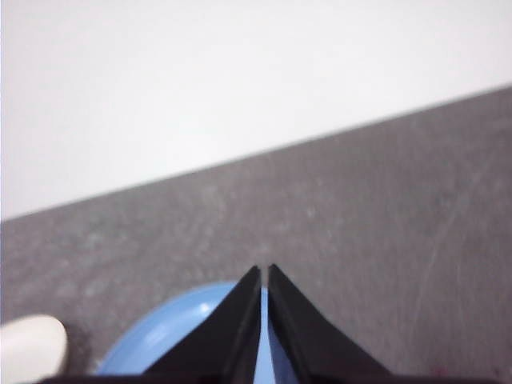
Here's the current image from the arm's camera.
How far is it, along the gripper's heading, from the fingertips to the blue plate located at (x=157, y=332)? -> 19 centimetres
What forward distance along the approach axis separates the fingertips from the white plate located at (x=34, y=340)? -> 22 centimetres
Can you confirm the white plate located at (x=34, y=340) lies to the right of the end effector? -> no
I'm trying to aim at the blue plate located at (x=157, y=332) — tell me the sideways and up/down shift. -> left: 11 centimetres, then down: 20 centimetres
